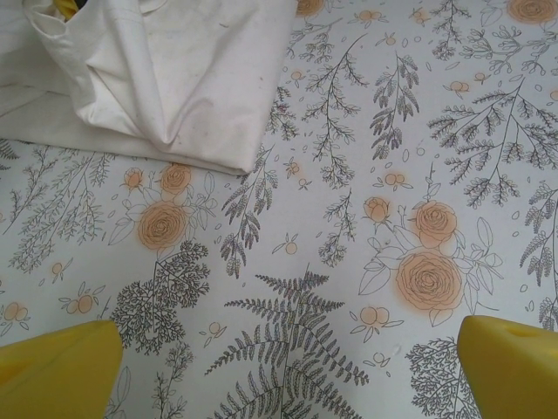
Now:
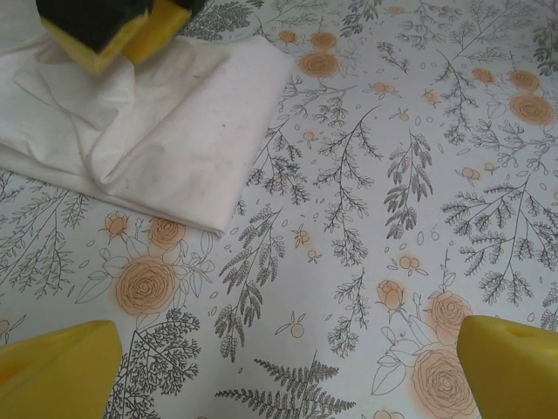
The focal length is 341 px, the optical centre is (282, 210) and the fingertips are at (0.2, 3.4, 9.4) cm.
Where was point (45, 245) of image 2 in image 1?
[80, 203]
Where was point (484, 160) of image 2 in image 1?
[474, 70]
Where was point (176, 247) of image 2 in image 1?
[184, 191]
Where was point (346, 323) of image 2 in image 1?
[335, 238]
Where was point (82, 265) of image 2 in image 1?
[110, 215]
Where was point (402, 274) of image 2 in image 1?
[387, 190]
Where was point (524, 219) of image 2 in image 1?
[515, 123]
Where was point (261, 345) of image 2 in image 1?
[260, 263]
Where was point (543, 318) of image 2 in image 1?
[528, 214]
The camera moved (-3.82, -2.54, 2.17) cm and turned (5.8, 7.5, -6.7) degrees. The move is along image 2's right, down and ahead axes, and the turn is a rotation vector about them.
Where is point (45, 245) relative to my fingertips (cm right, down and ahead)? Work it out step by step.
Same point in image 1: (80, 203)
Lens distortion: small
Corrected for the turn = (80, 203) rotated by (-5.8, -7.5, 6.7) degrees = (15, 210)
Disparity in y = 210 - 245 = -35 px
Pixels from centre = 210 - 210 = 0 px
Depth = (focal length × move down - pixels from centre × move ahead) / disparity = (341 × (-2.54) - 0 × 2.17) / (-35) = (-866.14 - 0) / (-35) = -866.14 / (-35) = 24.7 cm
Right of the camera ≈ -17.4 cm
Down from the camera ≈ 2.6 cm
From the fingertips = (right, down, depth) - fingertips = (-17.4, 2.6, 24.7) - (0.2, 3.4, 9.4) = (-17.6, -0.8, 15.3) cm
If I closed now, would that point be between the fingertips? no
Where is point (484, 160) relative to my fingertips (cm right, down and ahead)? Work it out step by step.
Same point in image 1: (474, 70)
Lens distortion: small
Corrected for the turn = (474, 70) rotated by (-5.8, -7.5, 6.7) degrees = (426, 135)
Disparity in x = 426 - 484 = -58 px
Pixels from centre = 426 - 282 = 144 px
Depth = (focal length × move right - pixels from centre × move ahead) / disparity = (341 × (-3.82) - 144 × 2.17) / (-58) = (-1302.62 - 312.48) / (-58) = -1615.1 / (-58) = 27.8 cm
Right of the camera ≈ 16.7 cm
Down from the camera ≈ -4.1 cm
From the fingertips = (right, down, depth) - fingertips = (16.7, -4.1, 27.8) - (0.2, 3.4, 9.4) = (16.5, -7.5, 18.4) cm
If I closed now, would that point be between the fingertips? no
